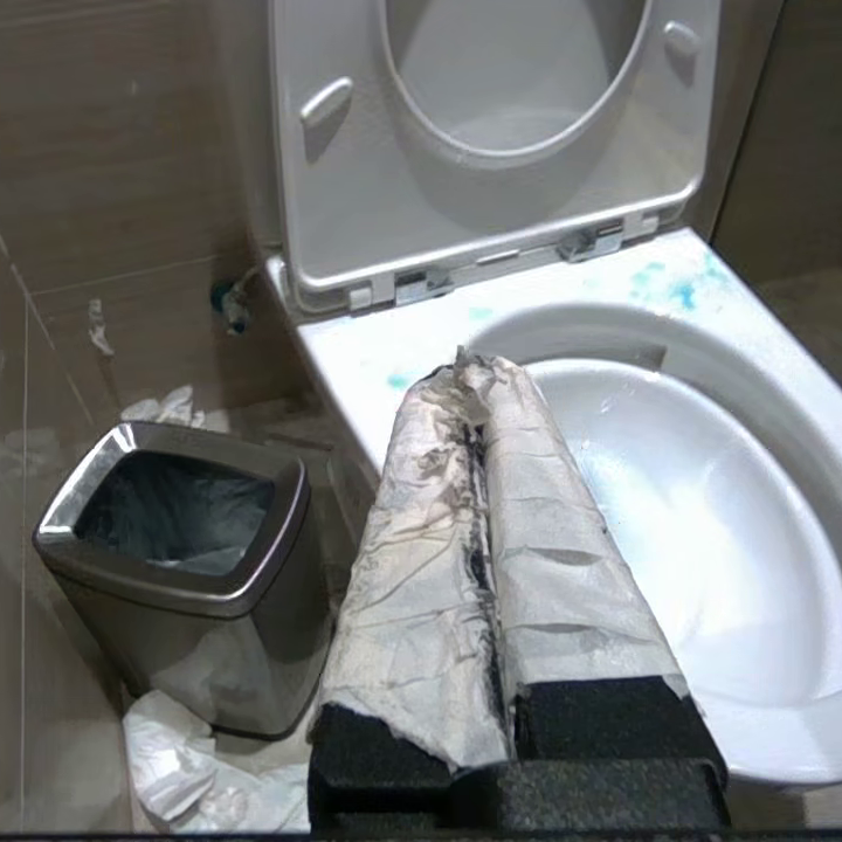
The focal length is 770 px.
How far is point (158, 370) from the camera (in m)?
1.09
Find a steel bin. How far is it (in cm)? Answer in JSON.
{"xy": [177, 573], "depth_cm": 64.1}
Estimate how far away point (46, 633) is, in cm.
68.0
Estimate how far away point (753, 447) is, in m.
0.65
